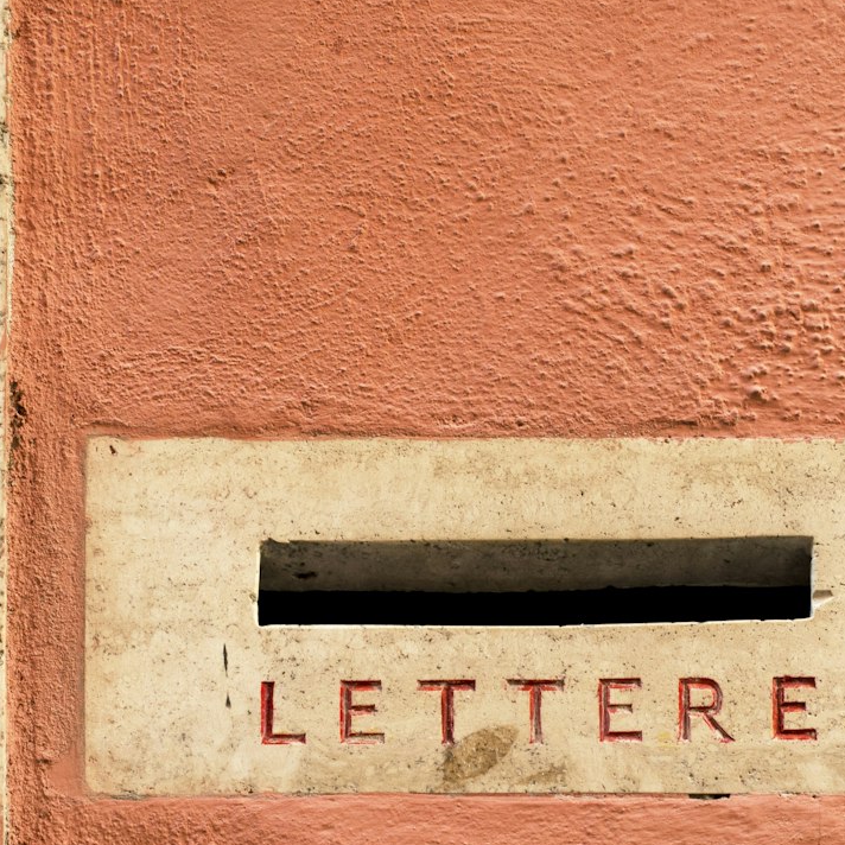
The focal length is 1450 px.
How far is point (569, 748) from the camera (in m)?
0.59
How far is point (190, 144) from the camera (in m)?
0.60
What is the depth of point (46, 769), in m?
0.60
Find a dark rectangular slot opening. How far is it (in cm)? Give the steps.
Location: (532, 582)
Edge pixels: (259, 585), (809, 578)
Apparent size = sqrt((809 - 259)^2 + (585 - 578)^2) = 550 px
True size ≈ 23.2 cm
Depth = focal length * true size / apparent size = 1450 * 23.2 / 550 = 61.2 cm
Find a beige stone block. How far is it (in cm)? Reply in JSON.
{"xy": [586, 673], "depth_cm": 59.4}
